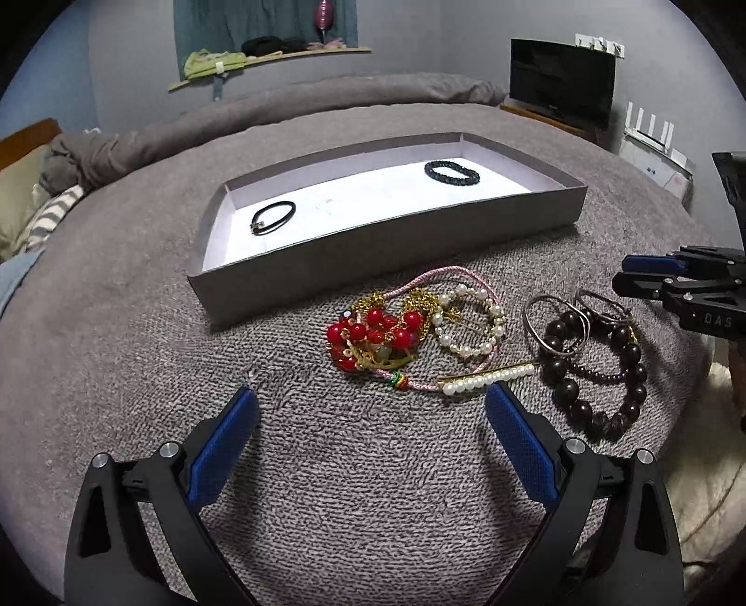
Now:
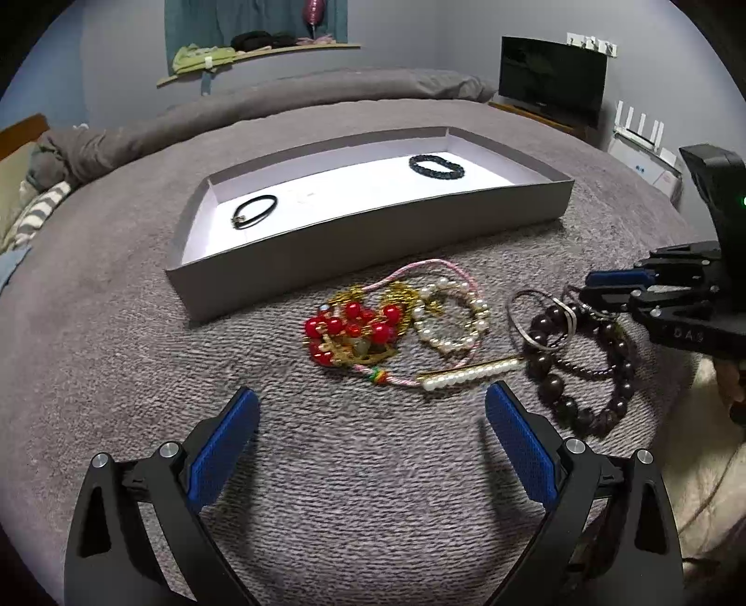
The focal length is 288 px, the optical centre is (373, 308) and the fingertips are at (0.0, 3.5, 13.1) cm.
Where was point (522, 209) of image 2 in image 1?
[537, 215]
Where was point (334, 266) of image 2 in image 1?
[354, 273]
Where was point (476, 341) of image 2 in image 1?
[493, 346]
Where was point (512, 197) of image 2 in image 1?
[527, 204]
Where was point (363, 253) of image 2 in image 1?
[383, 261]
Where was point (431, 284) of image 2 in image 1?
[450, 291]
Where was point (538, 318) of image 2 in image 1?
[554, 323]
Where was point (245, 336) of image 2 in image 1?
[269, 341]
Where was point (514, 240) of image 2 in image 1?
[529, 246]
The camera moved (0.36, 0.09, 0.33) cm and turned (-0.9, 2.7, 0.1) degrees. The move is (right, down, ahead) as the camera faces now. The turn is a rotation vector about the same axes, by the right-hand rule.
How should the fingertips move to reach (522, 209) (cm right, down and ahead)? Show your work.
In image 1: (537, 215)
Lens distortion: too large to triangulate
Depth ~ 17.4 cm
Right of the camera ~ 10.5 cm
Down from the camera ~ -7.0 cm
Offset = (right, down, depth) - fingertips = (10.5, -7.0, 17.4) - (0.0, 3.5, 13.1) = (10.5, -10.5, 4.3) cm
Between the fingers? no
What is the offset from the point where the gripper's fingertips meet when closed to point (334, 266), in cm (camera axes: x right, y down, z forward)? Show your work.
In image 1: (354, 273)
Lens distortion: small
With the camera's turn undone = (354, 273) rotated by (0.9, -2.7, -0.1) degrees = (340, 268)
Shift in x = 340 - 334 = 6 px, too small to triangulate
Depth ~ 14.7 cm
Right of the camera = (x - centre x) * depth / focal length = (334 - 373) * 14.7 / 288 = -2.0 cm
Down from the camera = (y - centre y) * depth / focal length = (266 - 308) * 14.7 / 288 = -2.1 cm
Offset = (right, down, depth) - fingertips = (-2.0, -2.1, 14.7) - (0.0, 3.5, 13.1) = (-2.0, -5.6, 1.6) cm
Between the fingers? no
